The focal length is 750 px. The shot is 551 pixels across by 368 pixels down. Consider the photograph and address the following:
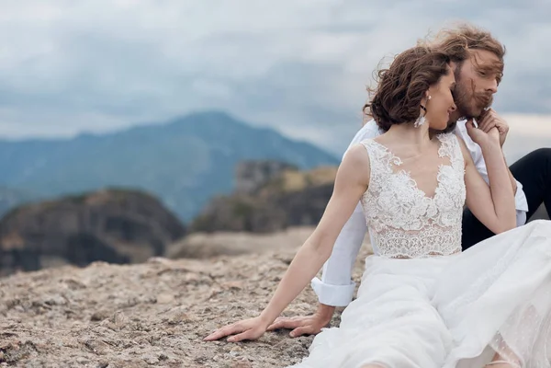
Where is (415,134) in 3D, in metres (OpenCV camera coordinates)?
(0.72, -0.25, 3.88)

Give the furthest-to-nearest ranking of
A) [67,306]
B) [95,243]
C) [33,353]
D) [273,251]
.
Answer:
[95,243] → [273,251] → [67,306] → [33,353]

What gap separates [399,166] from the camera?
378 centimetres

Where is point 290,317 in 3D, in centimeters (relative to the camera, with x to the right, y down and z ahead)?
(9, 77, 433)

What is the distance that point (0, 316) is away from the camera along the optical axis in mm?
5176

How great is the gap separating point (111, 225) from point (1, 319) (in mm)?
29874

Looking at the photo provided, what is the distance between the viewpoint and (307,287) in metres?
5.29

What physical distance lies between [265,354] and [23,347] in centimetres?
123

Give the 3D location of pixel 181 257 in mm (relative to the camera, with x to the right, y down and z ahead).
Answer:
(-2468, 1914, 19750)

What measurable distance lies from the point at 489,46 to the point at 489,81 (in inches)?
8.3

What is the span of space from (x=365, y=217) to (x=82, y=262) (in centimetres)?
2993

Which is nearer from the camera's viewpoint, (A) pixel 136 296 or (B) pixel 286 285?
(B) pixel 286 285

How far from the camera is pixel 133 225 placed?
33875 millimetres

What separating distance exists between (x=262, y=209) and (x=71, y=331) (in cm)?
2861

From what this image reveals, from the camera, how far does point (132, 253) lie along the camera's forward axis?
32.6 meters

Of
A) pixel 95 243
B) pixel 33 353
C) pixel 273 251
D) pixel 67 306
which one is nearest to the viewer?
pixel 33 353

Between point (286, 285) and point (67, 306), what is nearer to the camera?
point (286, 285)

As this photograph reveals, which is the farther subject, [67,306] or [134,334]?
[67,306]

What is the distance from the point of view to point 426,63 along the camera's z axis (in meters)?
3.73

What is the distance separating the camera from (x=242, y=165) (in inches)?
2060

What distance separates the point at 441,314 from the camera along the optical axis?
3480 mm

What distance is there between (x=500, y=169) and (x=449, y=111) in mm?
435

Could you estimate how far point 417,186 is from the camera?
378 cm
